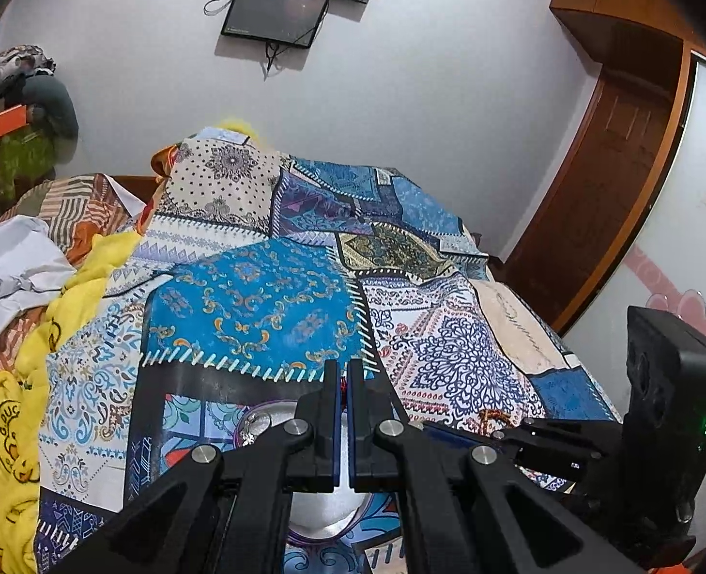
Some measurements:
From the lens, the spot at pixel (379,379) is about 27.2 cm away.
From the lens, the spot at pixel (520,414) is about 23.5 cm away.
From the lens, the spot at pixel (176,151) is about 49.6 cm away.
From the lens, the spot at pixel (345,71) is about 113.8 cm away.
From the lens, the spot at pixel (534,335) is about 40.4 cm away.
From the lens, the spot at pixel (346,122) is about 132.5 cm away.
